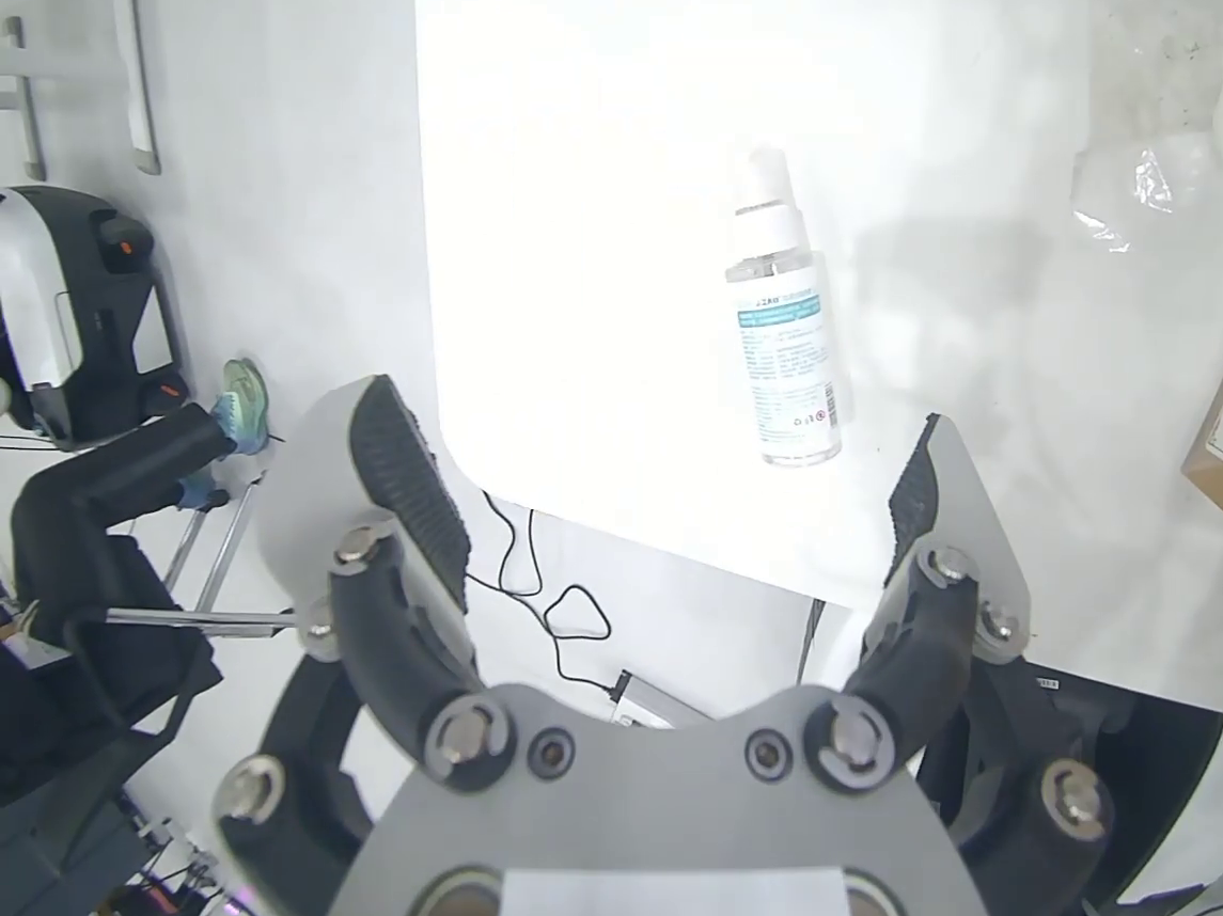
the bottle aperture needed = 4 cm.
the bottle overall length = 13 cm.
the bottle depth value = 21 cm.
